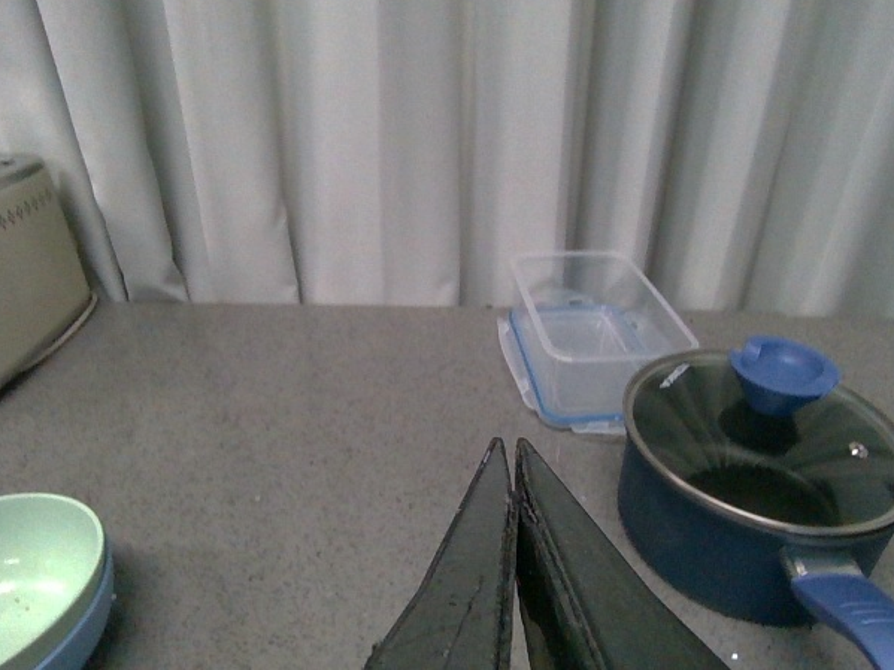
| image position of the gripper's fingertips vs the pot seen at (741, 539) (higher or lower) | higher |
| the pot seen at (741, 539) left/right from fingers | 15.4 centimeters to the right |
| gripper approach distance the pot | 14.5 centimeters |
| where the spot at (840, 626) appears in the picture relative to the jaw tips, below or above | below |
